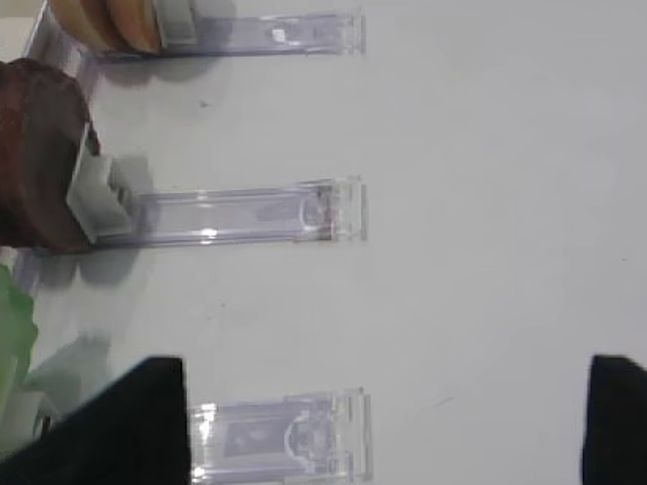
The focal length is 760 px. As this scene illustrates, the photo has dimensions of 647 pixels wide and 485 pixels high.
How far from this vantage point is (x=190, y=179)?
0.431m

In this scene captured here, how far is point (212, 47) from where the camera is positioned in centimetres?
49.8

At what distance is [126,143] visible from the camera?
17.86 inches

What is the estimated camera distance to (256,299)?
0.379 meters

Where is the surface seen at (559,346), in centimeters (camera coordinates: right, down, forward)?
(10.9, 4.8, 34.6)

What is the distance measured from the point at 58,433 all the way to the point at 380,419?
9.89 inches

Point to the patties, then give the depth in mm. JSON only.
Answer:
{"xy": [14, 154], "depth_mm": 333}

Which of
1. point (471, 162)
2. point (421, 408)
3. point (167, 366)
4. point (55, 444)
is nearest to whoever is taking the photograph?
point (55, 444)

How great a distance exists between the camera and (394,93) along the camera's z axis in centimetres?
46.0

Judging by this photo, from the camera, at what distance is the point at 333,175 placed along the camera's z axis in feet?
1.390

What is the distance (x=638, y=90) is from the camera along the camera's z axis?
1.448ft

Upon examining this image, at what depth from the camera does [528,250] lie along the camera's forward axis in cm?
38.0

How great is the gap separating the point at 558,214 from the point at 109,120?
0.265 metres

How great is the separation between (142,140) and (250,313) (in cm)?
14.1

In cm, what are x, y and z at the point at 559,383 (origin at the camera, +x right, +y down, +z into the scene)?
(10.6, 6.3, 33.5)

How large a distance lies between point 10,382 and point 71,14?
0.223 metres

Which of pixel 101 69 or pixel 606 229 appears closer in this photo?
pixel 606 229
